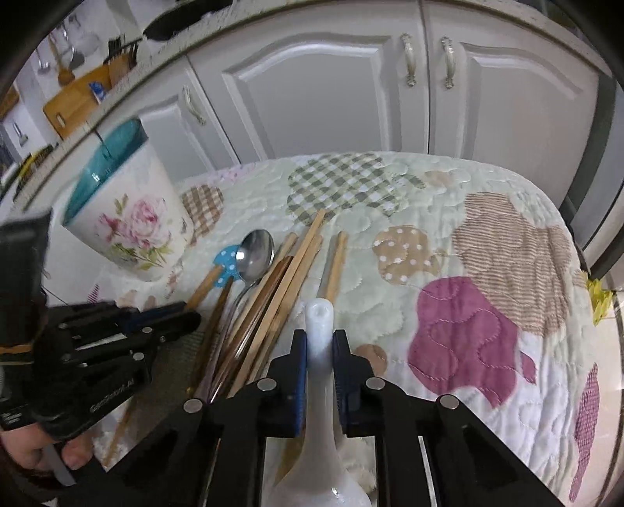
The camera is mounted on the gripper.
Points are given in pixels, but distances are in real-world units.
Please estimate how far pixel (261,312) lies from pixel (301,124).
The distance is about 0.439 m.

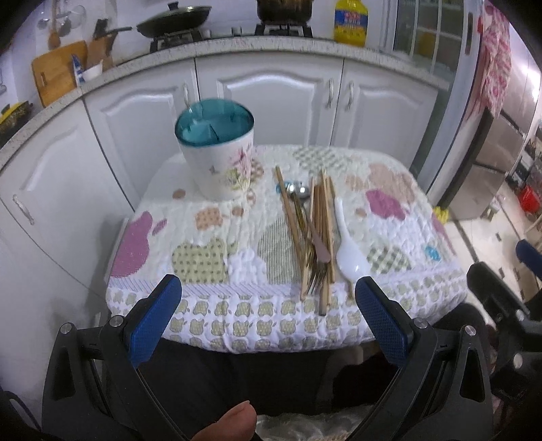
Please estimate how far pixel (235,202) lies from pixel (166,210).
The distance is about 0.125 m.

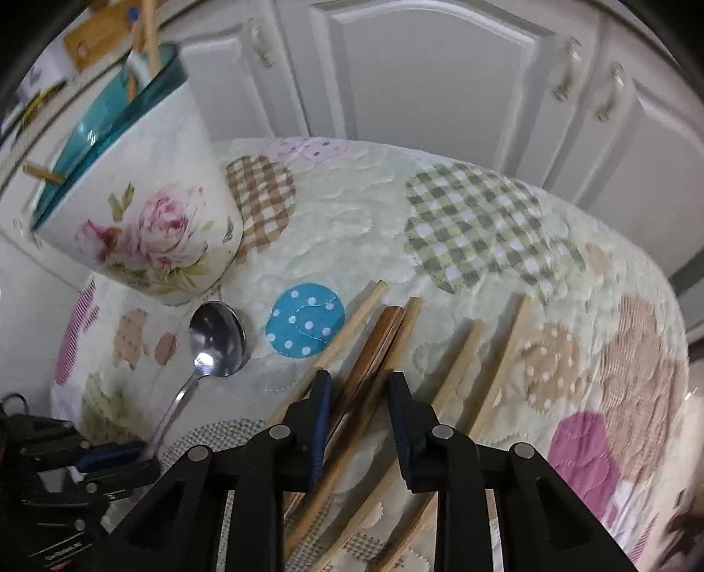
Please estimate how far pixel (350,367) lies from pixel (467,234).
The distance is about 0.103 m.

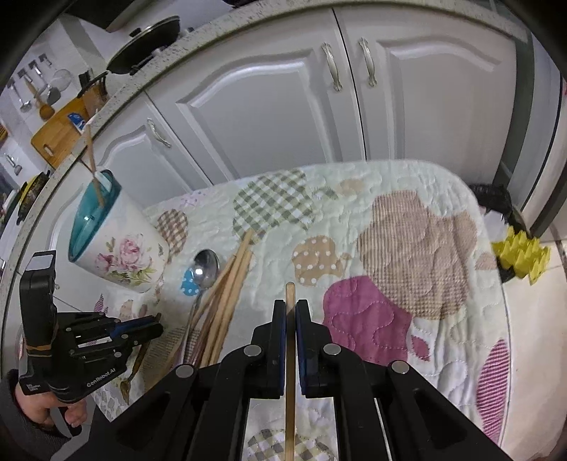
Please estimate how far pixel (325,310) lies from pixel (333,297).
The distance is about 0.012 m.

